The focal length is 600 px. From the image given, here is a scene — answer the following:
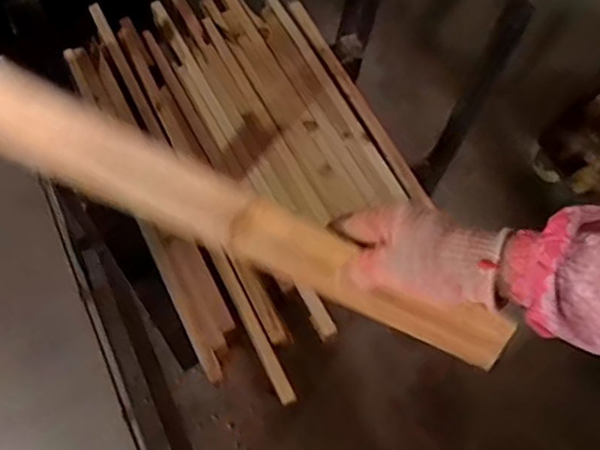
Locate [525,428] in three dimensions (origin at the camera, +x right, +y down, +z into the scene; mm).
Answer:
(443, 401, 1194)

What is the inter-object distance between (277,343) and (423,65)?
0.964 metres

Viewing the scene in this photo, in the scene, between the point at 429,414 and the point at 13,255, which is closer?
the point at 13,255

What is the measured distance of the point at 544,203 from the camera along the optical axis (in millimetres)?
1429

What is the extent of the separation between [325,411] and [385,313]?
790 millimetres

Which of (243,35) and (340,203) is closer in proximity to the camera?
(340,203)

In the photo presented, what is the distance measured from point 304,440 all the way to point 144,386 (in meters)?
0.400

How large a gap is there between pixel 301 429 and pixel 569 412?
51.8 cm

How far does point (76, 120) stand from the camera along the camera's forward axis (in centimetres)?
46.0

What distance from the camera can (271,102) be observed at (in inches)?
35.71

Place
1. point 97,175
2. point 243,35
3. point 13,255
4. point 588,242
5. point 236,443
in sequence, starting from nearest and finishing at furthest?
point 588,242 → point 97,175 → point 13,255 → point 243,35 → point 236,443

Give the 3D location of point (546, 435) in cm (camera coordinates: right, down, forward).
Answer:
(47.9, 41.0, 118.3)

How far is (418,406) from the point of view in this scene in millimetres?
1247

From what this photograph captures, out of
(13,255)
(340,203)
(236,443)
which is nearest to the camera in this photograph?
(13,255)

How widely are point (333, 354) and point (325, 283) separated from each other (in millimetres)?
783

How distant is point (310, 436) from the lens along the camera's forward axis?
48.28 inches

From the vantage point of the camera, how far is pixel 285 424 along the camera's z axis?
3.995 feet

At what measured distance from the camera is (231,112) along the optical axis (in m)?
0.896

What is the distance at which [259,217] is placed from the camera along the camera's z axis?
1.575 feet

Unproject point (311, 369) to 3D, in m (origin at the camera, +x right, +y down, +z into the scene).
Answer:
(0.024, 0.302, 1.250)

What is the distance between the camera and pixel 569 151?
1296mm

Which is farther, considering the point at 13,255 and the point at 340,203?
the point at 340,203

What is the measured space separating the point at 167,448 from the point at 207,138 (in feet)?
1.649
